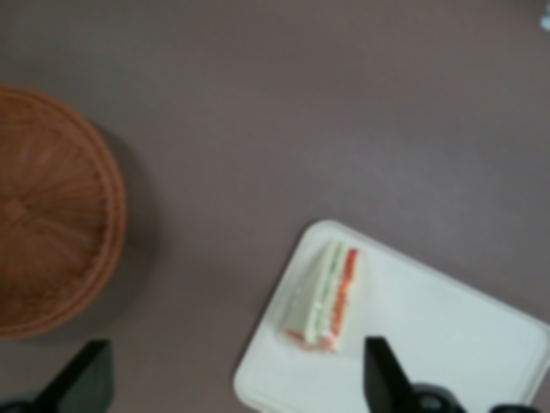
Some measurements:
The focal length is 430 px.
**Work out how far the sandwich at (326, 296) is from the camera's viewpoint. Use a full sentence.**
The sandwich at (326, 296) appears at a camera distance of 53.1 centimeters.

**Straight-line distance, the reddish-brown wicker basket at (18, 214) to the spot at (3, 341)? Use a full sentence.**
The direct distance between the reddish-brown wicker basket at (18, 214) and the spot at (3, 341) works out to 16.8 centimeters.

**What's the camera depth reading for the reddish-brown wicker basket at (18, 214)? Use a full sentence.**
Looking through the camera, the reddish-brown wicker basket at (18, 214) is about 54.8 centimeters away.

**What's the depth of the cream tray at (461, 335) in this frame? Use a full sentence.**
From where the picture was taken, the cream tray at (461, 335) is about 57.1 centimeters away.

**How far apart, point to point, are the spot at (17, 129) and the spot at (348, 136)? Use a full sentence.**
The distance separating the spot at (17, 129) and the spot at (348, 136) is roughly 41.4 centimeters.

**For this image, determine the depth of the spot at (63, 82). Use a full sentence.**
From where the picture was taken, the spot at (63, 82) is about 55.5 centimeters away.

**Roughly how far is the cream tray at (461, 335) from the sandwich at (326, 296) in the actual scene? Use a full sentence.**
Between the cream tray at (461, 335) and the sandwich at (326, 296), the distance is 20.3 centimeters.

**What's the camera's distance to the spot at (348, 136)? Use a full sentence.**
In camera coordinates, the spot at (348, 136) has a depth of 56.0 centimeters.

